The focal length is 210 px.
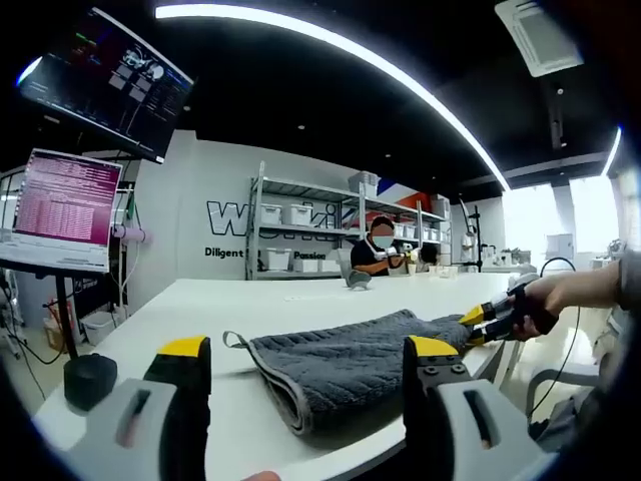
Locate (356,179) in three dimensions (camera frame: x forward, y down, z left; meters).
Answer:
(3.275, -1.007, -0.695)

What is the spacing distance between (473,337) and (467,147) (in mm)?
3917

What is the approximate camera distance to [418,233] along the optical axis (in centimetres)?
372.0

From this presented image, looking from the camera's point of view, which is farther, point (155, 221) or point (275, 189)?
point (275, 189)

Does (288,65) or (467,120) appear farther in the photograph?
(467,120)

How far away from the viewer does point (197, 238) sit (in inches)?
96.88

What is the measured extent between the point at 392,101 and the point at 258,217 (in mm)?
2160

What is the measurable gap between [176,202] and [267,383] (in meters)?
2.759

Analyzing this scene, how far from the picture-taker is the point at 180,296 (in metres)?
0.617

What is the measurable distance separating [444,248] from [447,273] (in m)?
3.647

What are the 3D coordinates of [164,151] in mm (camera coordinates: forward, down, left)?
(488, -278, 457)

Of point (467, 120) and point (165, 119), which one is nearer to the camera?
point (165, 119)

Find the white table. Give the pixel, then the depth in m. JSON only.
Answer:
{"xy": [200, 311], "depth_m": 0.481}

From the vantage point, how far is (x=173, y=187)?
2.240 meters

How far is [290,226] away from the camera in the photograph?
7.872 ft

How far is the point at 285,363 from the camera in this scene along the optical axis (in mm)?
207

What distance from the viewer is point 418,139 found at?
276.5cm

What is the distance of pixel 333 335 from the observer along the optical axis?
0.295 metres
